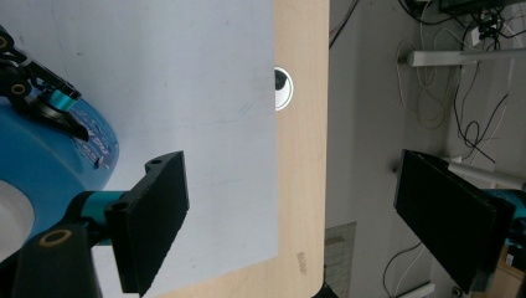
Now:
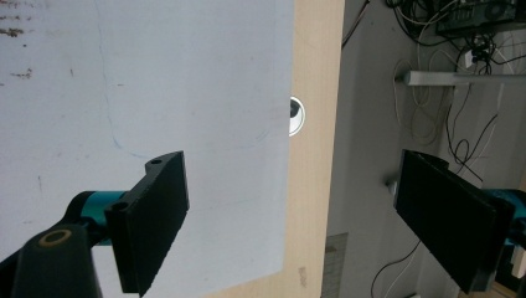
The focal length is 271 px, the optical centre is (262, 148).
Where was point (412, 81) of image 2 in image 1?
[416, 62]
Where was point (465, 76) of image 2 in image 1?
[473, 54]
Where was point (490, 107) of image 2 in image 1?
[500, 86]
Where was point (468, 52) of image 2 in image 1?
[474, 29]
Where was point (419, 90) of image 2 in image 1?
[424, 70]
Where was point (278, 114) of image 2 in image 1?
[261, 85]
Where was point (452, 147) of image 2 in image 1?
[461, 129]
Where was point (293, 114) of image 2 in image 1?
[279, 86]
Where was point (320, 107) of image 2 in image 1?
[310, 78]
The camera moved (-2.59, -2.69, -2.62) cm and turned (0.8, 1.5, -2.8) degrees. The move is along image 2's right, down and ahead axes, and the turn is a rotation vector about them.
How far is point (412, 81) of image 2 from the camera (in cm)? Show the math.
Match in image 1: (416, 62)
Lens distortion: small
With the camera's turn undone = (416, 62) rotated by (-0.8, -1.5, 2.8) degrees = (410, 75)
Parallax in y = 75 - 81 = -6 px, too small to triangulate
Depth by eye ~ 131.8 cm
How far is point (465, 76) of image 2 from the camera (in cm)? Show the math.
Match in image 1: (473, 54)
Lens distortion: small
With the camera's turn undone = (473, 54) rotated by (-0.8, -1.5, 2.8) degrees = (465, 70)
Parallax in y = 70 - 76 = -6 px, too small to triangulate
Depth by eye ~ 141.8 cm
